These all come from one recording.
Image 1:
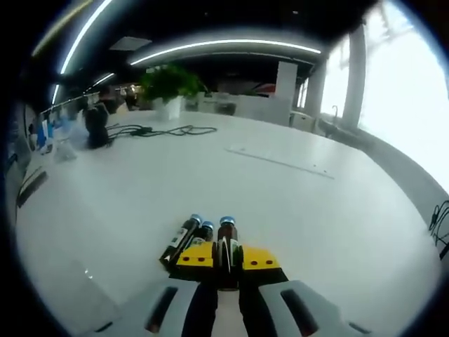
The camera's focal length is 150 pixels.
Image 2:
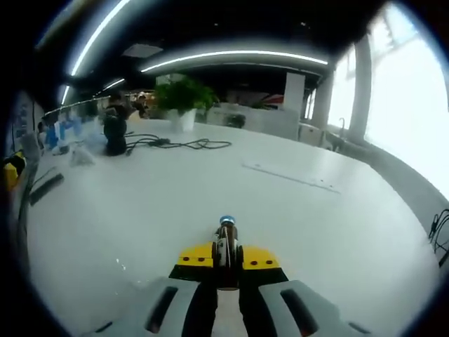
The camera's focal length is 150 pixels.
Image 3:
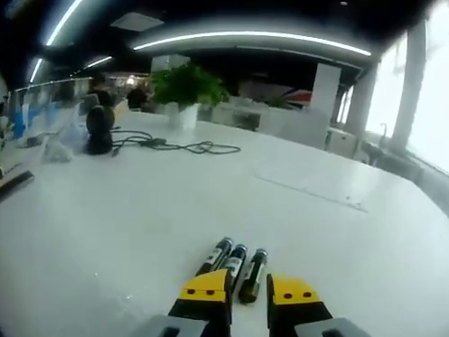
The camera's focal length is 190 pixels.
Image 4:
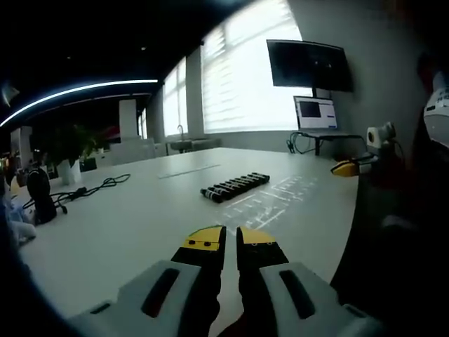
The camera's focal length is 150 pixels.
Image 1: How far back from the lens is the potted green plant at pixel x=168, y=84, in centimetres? Approx. 58.4 cm.
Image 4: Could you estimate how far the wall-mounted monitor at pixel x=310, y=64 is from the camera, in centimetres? Approx. 82.3 cm.
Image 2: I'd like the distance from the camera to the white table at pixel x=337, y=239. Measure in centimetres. Approx. 18.6 cm.
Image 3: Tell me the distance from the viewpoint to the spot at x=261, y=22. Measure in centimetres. Approx. 301.4 cm.
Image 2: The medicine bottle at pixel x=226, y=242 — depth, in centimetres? Approx. 10.2 cm.
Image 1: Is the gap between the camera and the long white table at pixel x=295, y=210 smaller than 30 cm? Yes.
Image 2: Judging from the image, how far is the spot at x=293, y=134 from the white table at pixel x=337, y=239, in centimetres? Approx. 140.7 cm.
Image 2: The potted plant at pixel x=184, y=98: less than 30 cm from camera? No.
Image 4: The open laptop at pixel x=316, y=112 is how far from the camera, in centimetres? Approx. 98.4 cm.
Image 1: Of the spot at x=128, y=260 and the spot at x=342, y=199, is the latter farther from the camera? Yes.
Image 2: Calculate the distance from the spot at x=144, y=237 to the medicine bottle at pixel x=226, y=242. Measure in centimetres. Approx. 14.0 cm.
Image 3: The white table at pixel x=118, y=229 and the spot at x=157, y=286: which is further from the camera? The white table at pixel x=118, y=229.
